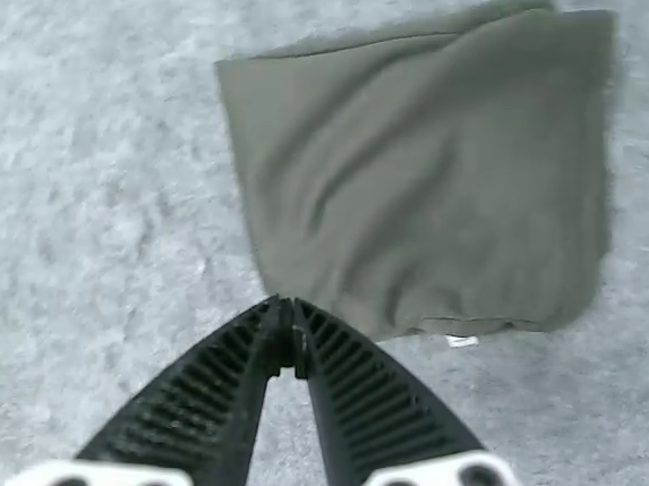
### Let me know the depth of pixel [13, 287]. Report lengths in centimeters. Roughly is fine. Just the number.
27

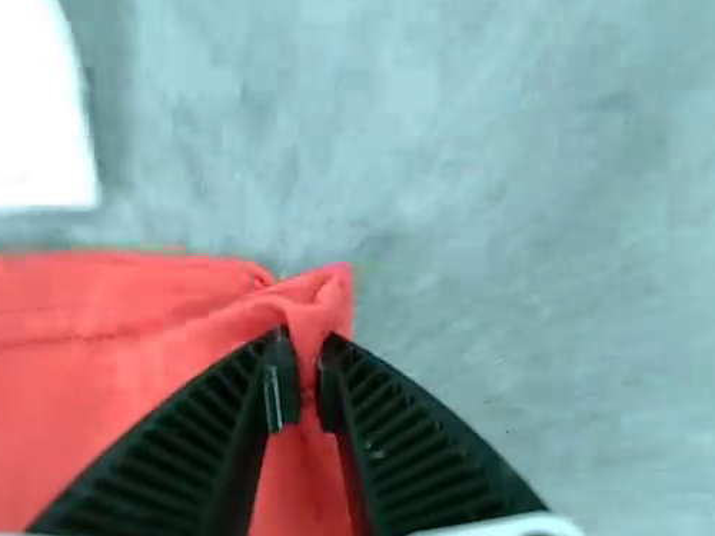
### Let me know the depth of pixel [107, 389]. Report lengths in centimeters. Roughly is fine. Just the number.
15

